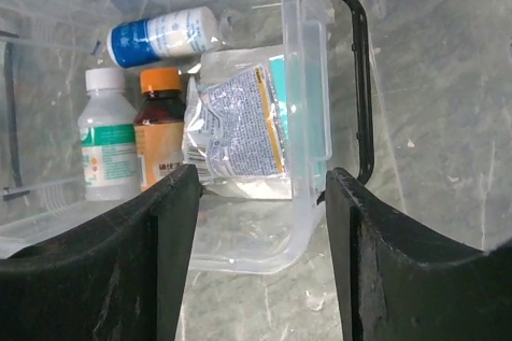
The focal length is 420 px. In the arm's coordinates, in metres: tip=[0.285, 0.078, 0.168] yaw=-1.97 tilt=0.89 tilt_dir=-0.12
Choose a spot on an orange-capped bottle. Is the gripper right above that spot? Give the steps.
Orange-capped bottle: pixel (158, 123)
Spot straight below the gripper: (301, 157)
Offset right in the image ≈ -0.124 m
Offset up in the image ≈ 0.011 m
Image right, in the arm's axes = (cos(yaw), sin(yaw)) = (cos(-1.97), sin(-1.97)) = (-0.389, -0.921)
Image up, in the arm's axes = (-sin(yaw), cos(yaw)) = (0.921, -0.389)
Move = offset right * image right + offset up * image up = -0.124 * (-0.389, -0.921) + 0.011 * (0.921, -0.389) = (0.058, 0.110) m
Goal = tip + move = (0.285, 0.078) + (0.058, 0.110) = (0.343, 0.188) m
Distance to move = sqrt(0.058^2 + 0.110^2) = 0.124 m
Lined up (within 0.02 m)? 0.124 >= 0.02, so no
